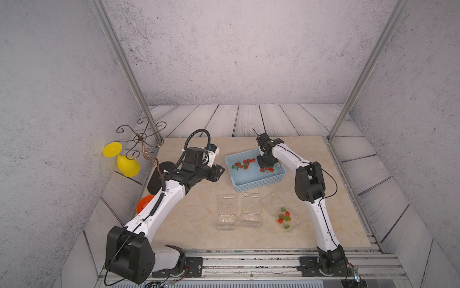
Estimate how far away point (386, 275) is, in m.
0.724
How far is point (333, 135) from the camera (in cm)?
122.6
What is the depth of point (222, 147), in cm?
119.4
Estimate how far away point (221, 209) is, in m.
0.914
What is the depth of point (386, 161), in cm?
82.1
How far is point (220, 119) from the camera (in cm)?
115.9
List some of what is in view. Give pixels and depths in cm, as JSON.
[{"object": "aluminium base rail", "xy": [215, 262], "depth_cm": 76.0}, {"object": "dark wire jewellery stand", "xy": [141, 136], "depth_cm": 80.2}, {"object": "yellow plastic goblet", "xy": [128, 166], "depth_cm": 78.9}]
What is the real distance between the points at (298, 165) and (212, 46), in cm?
66.2
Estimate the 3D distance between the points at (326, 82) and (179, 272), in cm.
111.4
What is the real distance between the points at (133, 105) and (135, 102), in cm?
4.0
